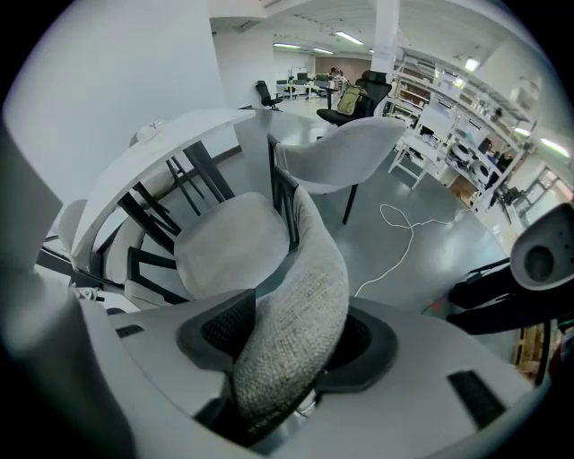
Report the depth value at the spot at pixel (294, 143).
about 67.4 in
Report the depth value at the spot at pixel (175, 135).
about 12.5 in
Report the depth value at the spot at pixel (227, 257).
about 16.1 in
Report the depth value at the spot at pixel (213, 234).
about 17.2 in
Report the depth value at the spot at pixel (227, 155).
about 61.0 in
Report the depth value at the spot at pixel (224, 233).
about 17.4 in
